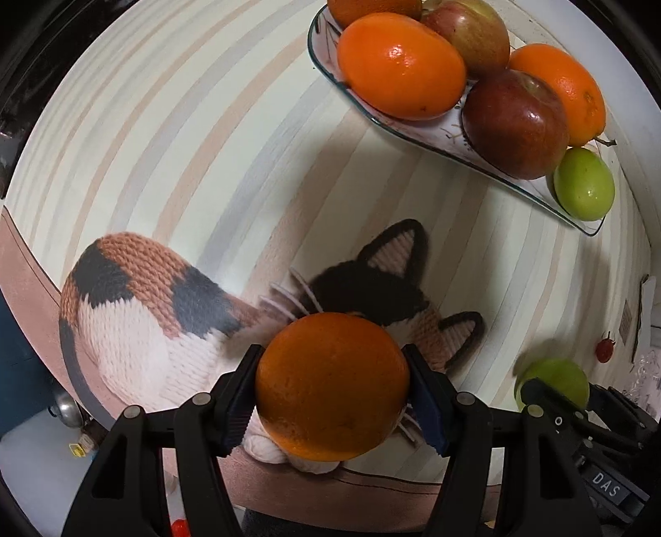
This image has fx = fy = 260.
**Hey, which is nearer the camera, the orange located at x=332, y=387 or the spot at pixel x=229, y=147?**
The orange located at x=332, y=387.

**Is the gap between the camera and the striped tablecloth located at x=184, y=164 smaller than 30 centimetres? True or false?**
True.

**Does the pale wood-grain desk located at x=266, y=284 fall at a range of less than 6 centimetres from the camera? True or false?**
Not in the image.

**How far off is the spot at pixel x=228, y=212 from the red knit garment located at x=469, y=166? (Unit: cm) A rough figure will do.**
No red knit garment in this image.

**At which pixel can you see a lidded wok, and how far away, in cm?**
Not in the image.

**I want to know how far the spot at pixel x=283, y=123 is from the camera. (Unit: cm) A rough figure will do.**
12 centimetres.

